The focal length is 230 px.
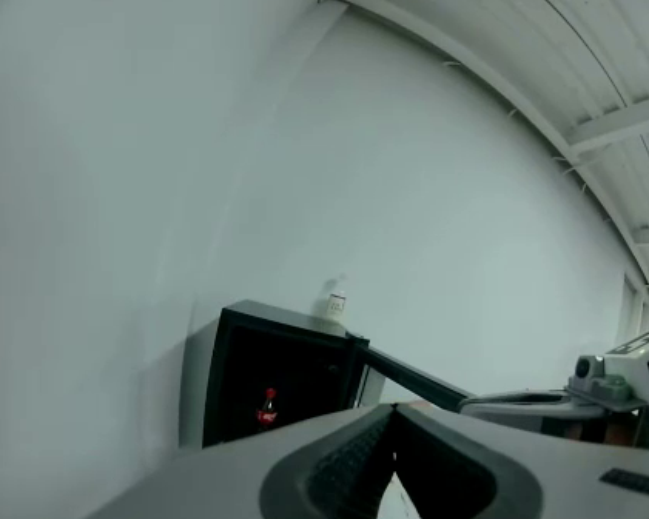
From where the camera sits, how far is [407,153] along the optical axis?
1116mm

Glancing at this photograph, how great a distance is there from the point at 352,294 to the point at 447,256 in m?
0.55

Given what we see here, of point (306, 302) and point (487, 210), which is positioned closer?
point (306, 302)

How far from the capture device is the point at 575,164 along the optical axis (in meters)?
1.21

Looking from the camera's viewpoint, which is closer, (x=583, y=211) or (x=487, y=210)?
(x=487, y=210)

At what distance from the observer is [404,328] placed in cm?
101.4

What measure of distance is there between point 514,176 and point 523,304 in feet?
2.92

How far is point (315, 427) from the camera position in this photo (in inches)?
3.21

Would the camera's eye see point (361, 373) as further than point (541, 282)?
No

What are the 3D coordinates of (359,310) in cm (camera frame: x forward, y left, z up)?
(100.0, -15.1, -22.3)

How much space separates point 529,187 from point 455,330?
3.981 ft

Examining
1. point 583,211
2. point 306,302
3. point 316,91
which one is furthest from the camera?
point 583,211

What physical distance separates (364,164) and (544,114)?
59.79 inches

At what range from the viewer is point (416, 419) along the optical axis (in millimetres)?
80

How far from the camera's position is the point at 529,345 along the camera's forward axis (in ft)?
3.61

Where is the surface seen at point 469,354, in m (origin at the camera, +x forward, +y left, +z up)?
(1.038, -0.783, -0.524)

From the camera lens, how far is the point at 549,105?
1116mm

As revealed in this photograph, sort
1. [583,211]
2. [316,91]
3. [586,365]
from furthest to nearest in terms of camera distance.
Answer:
[583,211]
[316,91]
[586,365]

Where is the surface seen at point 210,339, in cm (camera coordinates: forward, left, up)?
(91.5, 47.7, -31.0)

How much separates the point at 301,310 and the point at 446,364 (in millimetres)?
798

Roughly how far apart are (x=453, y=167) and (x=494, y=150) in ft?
1.40

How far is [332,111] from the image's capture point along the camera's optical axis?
1.08 meters

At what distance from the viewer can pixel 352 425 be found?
82 millimetres
